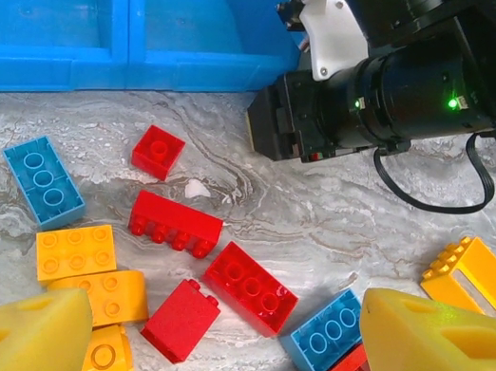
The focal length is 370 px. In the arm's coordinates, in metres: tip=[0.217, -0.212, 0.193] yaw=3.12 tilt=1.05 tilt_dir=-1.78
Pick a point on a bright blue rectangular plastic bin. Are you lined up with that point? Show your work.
Bright blue rectangular plastic bin: at (26, 69)
Where the gripper would land if lowered straight down: (139, 370)
Error right in the image ~ -0.110 m
Error up in the image ~ 0.185 m
Image right, in the arm's axes = (cos(yaw), sin(yaw)) = (cos(3.12), sin(3.12)) = (-1.000, 0.022)
Image up, in the arm's axes = (-sin(yaw), cos(yaw)) = (-0.022, -1.000)
Move = error right * image right + error up * image up = -0.110 * (-1.000, 0.022) + 0.185 * (-0.022, -1.000) = (0.106, -0.187) m
Target = tip + move = (0.217, -0.212) + (0.106, -0.187) = (0.323, -0.399) m
Length of the move = sqrt(0.106**2 + (-0.187)**2) = 0.215 m
Lined up (within 0.02 m)? 0.215 >= 0.02, so no
